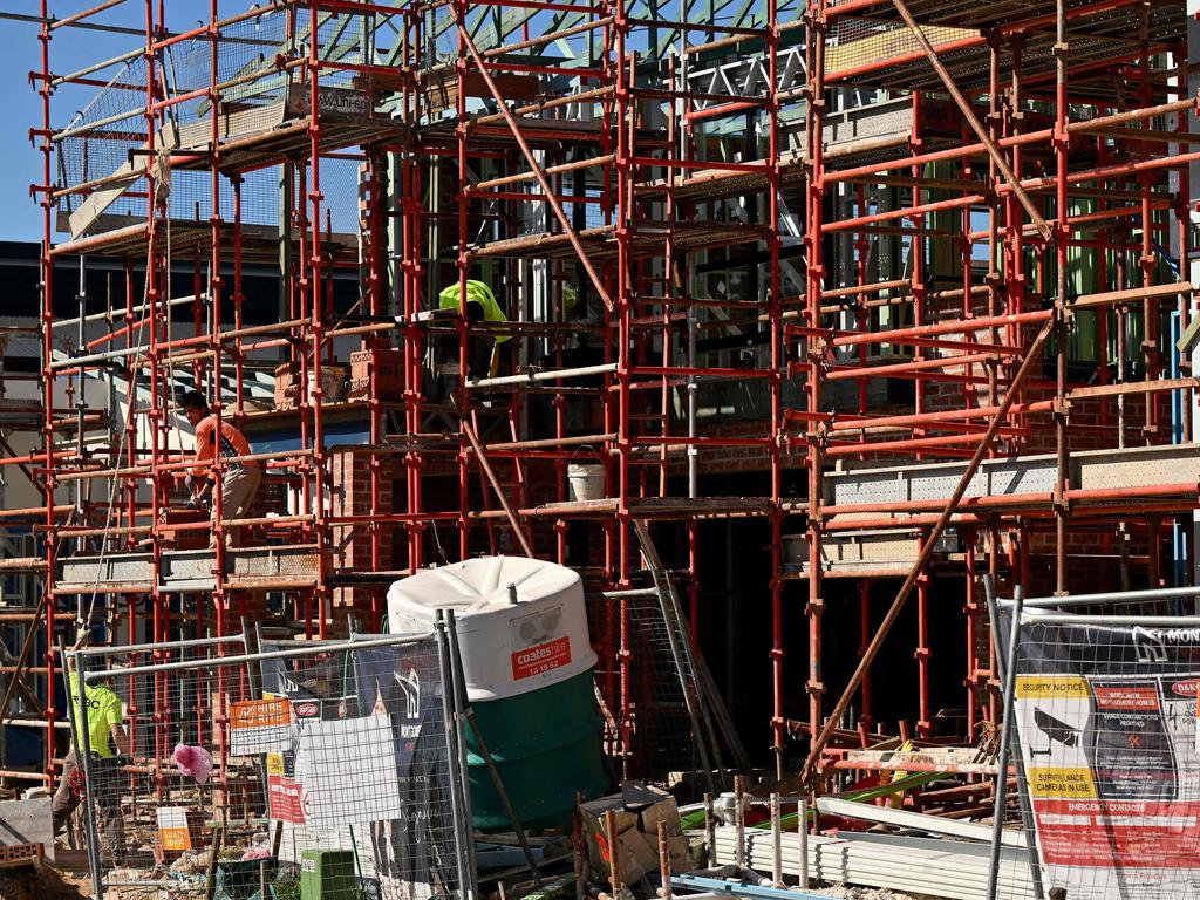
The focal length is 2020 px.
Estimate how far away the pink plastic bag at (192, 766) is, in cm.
1320.3
